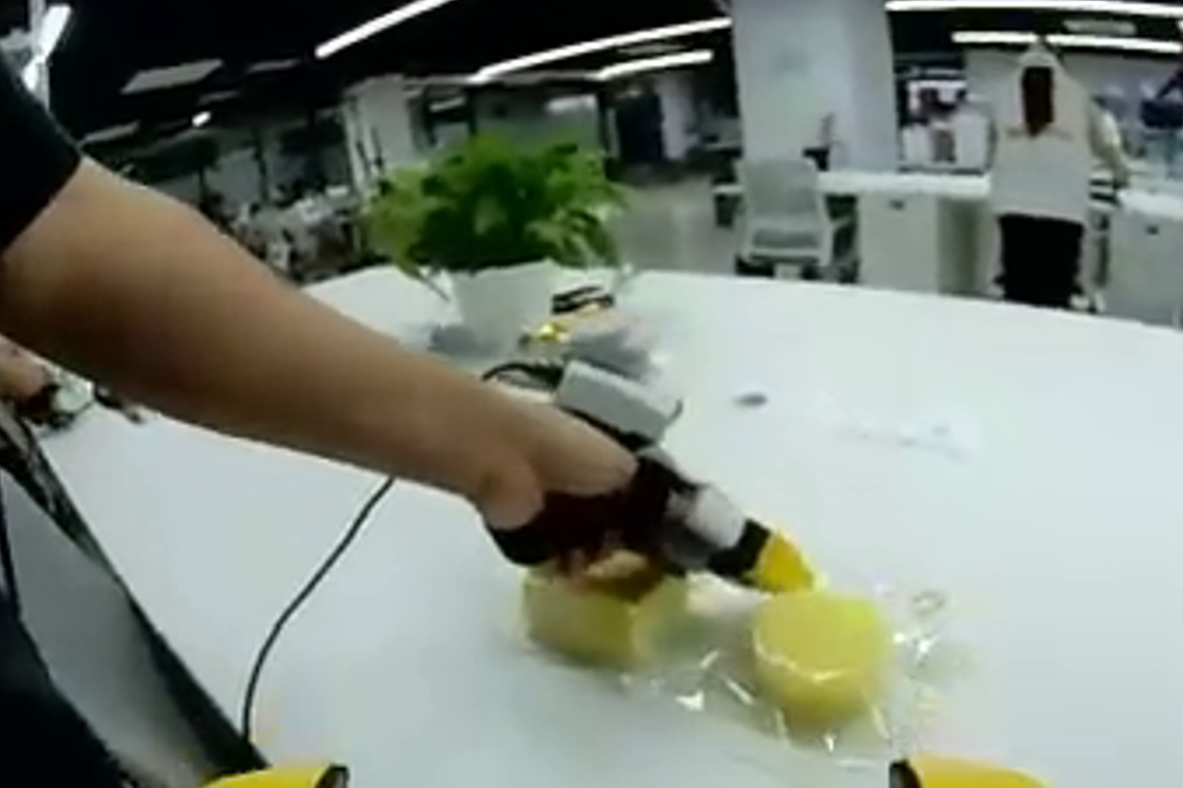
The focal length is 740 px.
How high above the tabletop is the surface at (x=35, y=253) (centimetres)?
29.8

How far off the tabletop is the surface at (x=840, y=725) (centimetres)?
0.0

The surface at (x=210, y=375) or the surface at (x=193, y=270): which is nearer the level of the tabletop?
surface at (x=210, y=375)

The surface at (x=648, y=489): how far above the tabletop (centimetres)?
11.0

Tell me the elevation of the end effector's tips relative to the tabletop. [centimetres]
18.7

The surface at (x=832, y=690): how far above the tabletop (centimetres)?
3.2

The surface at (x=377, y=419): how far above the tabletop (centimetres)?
18.2

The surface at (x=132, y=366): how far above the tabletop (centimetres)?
23.5

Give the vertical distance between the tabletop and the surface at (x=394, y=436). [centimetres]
17.1

